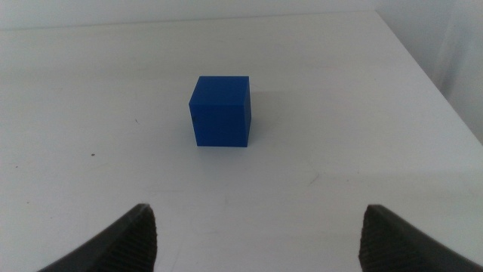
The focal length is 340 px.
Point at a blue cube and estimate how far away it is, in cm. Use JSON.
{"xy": [219, 111], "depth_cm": 31.1}
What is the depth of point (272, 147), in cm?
33.0
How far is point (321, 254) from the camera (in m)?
0.238
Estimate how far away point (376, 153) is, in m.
0.313
